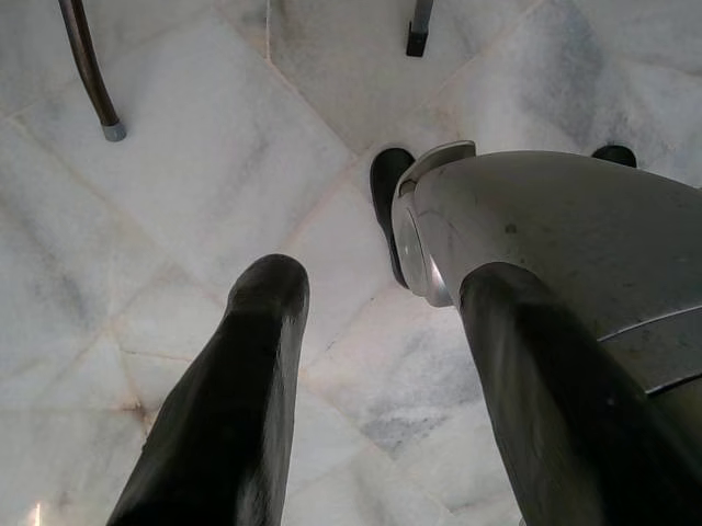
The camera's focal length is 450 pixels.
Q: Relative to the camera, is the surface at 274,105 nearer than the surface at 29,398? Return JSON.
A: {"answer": true}
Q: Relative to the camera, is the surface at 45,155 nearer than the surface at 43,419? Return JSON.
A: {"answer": true}
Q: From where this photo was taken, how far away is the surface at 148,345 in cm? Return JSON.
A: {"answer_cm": 64.2}
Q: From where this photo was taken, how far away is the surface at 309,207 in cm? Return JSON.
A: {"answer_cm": 59.7}
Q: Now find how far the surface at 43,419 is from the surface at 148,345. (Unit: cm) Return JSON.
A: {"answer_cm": 20.5}
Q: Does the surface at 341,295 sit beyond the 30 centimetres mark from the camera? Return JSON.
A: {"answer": true}
